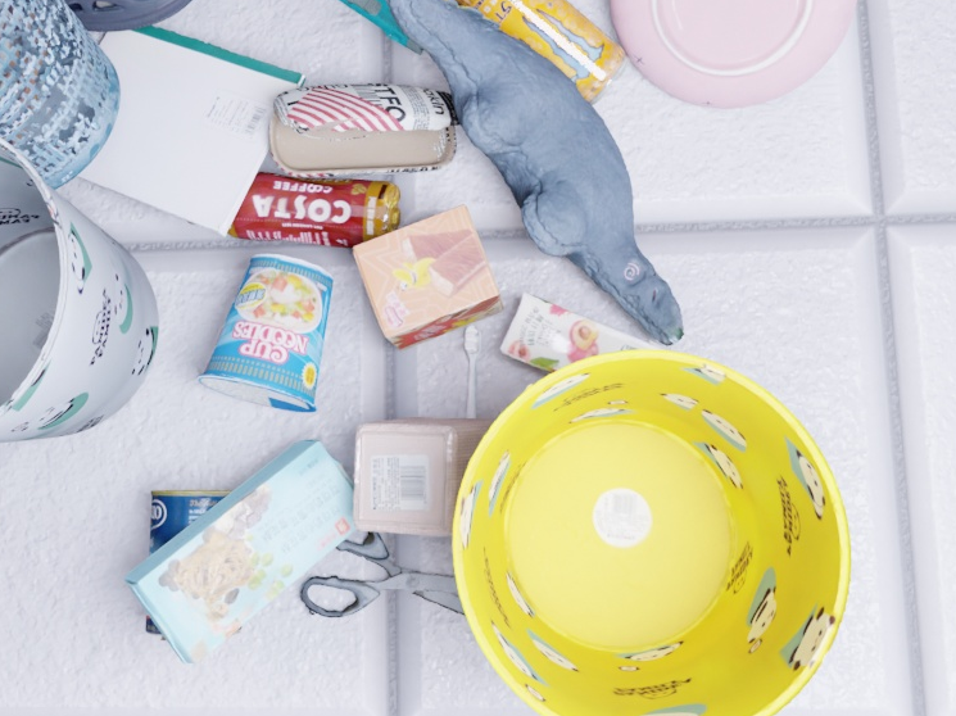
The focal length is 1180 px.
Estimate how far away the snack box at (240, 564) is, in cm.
87.8
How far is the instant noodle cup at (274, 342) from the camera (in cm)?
94.4
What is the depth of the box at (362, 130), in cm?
95.8
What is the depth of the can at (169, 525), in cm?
92.3
